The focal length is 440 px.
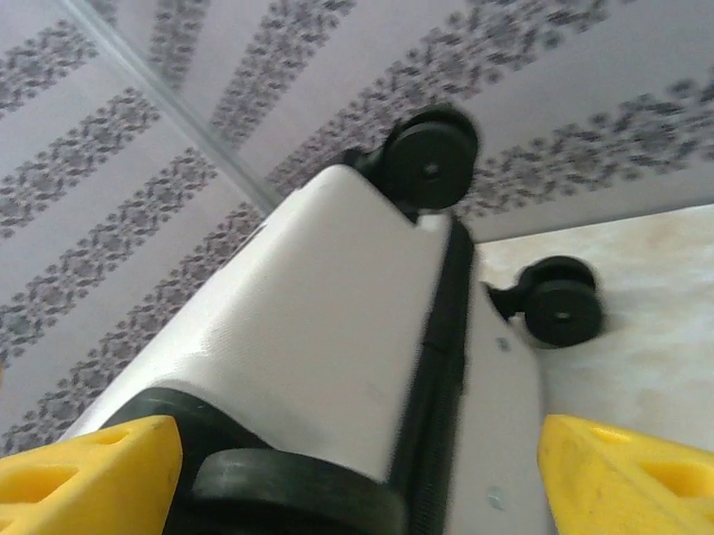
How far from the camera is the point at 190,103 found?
2.508ft

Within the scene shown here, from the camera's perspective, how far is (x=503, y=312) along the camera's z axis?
0.336 m

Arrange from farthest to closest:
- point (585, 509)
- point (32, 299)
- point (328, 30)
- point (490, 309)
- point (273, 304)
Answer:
1. point (32, 299)
2. point (328, 30)
3. point (490, 309)
4. point (273, 304)
5. point (585, 509)

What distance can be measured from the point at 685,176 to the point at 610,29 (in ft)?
0.431

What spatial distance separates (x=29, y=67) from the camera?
0.683 metres

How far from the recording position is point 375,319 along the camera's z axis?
0.672 feet

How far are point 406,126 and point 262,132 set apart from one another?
471 mm

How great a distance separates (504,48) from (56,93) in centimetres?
70.2

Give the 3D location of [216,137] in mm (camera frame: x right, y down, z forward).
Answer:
(-253, -243, 790)

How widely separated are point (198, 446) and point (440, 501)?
95 millimetres

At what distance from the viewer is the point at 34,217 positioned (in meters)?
0.676

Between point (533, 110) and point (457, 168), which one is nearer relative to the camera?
point (457, 168)

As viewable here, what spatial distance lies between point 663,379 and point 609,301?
88 millimetres

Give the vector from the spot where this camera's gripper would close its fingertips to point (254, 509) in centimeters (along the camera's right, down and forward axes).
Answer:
(-2.5, 2.2, 1.2)

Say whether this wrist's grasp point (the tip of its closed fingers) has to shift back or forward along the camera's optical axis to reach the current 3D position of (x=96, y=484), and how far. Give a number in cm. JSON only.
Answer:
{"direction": "back", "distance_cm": 2.8}

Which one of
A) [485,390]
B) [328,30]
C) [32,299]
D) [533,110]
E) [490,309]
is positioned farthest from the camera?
[32,299]

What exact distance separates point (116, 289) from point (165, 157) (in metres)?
0.244

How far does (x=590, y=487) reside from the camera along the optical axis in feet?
0.246

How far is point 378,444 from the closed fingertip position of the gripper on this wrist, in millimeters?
84

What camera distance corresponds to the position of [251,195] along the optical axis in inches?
32.83

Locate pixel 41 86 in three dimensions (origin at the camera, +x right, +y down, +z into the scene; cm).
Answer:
(-50.1, -29.6, 69.0)

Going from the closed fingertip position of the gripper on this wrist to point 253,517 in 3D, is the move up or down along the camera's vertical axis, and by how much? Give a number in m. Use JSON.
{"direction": "down", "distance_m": 0.025}

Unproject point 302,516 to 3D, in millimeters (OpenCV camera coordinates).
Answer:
(-13, 58, 103)

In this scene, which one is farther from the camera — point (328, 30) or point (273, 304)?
point (328, 30)

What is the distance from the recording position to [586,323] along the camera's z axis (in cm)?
31.8

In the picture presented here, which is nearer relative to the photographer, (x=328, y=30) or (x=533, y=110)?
(x=533, y=110)

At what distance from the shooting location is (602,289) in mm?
356
